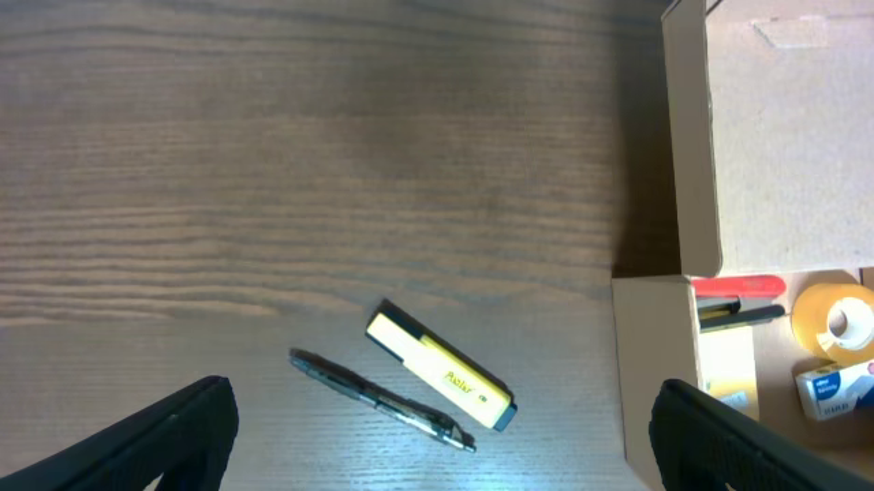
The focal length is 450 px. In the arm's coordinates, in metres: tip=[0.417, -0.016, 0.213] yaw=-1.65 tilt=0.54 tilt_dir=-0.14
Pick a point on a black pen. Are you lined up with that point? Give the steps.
Black pen: pixel (404, 409)
Where the gripper would land: (426, 320)
Error right in the image ≈ -0.014 m
Error up in the image ≈ -0.061 m
Image right, in the arm's axes = (cos(yaw), sin(yaw)) = (cos(-1.65), sin(-1.65)) = (-0.079, -0.997)
Image up, in the arm's axes = (-sin(yaw), cos(yaw)) = (0.997, -0.079)
Move = error right × image right + error up × image up = -0.014 × (-0.079, -0.997) + (-0.061) × (0.997, -0.079) = (-0.060, 0.019) m
New position = tip + move = (0.417, -0.016) + (-0.060, 0.019) = (0.357, 0.003) m
Length of the move = √((-0.060)² + 0.019²) = 0.063 m
Lined up (within 0.02 m)? 0.063 ≥ 0.02, so no
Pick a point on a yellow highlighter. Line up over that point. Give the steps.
Yellow highlighter: pixel (396, 332)
Where the gripper would land: (426, 320)
Error right in the image ≈ -0.021 m
Error up in the image ≈ -0.007 m
Image right, in the arm's axes = (cos(yaw), sin(yaw)) = (cos(-1.65), sin(-1.65)) = (-0.079, -0.997)
Image up, in the arm's axes = (-sin(yaw), cos(yaw)) = (0.997, -0.079)
Move = error right × image right + error up × image up = -0.021 × (-0.079, -0.997) + (-0.007) × (0.997, -0.079) = (-0.005, 0.021) m
New position = tip + move = (0.417, -0.016) + (-0.005, 0.021) = (0.412, 0.005) m
Length of the move = √((-0.005)² + 0.021²) = 0.022 m
Lined up before the move (within 0.02 m)? 0.022 ≥ 0.02, so no
